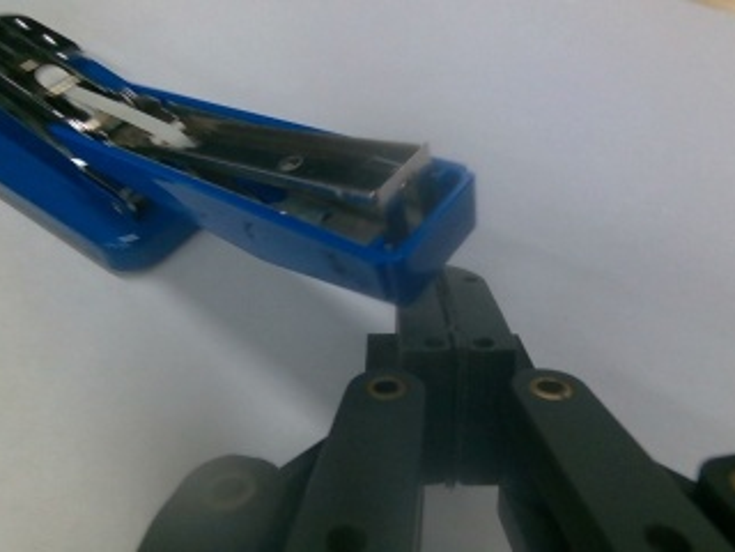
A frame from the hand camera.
Estimate the true distance between the point at x=28, y=125 and the point at x=428, y=178. Answer in millimeters. -> ~129 mm.
Estimate the true distance between the point at x=97, y=226 and the point at x=591, y=175. Answer in millimeters. -> ~149 mm.
Estimate the true distance between the point at x=109, y=215 and the point at x=205, y=155. Answer in millimeters. -> ~53 mm.
